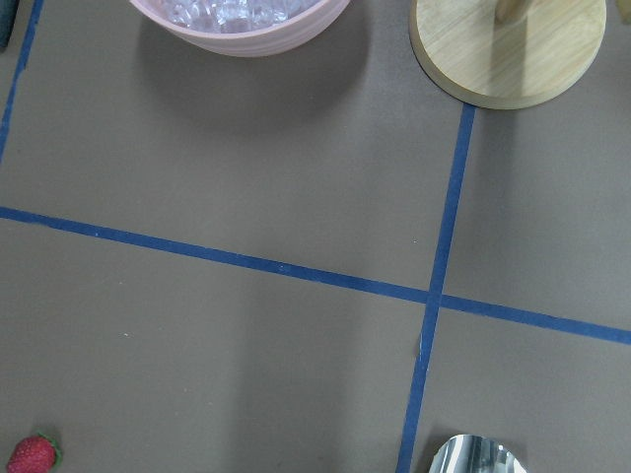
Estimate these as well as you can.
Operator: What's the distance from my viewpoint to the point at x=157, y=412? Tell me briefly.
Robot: It's roughly 15 in from the lens.
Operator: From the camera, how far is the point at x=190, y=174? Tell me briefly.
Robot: The point at x=190, y=174 sits about 15 in away.
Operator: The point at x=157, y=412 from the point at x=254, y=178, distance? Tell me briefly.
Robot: I get 8 in.
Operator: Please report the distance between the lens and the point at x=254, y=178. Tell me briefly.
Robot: 15 in from the camera.
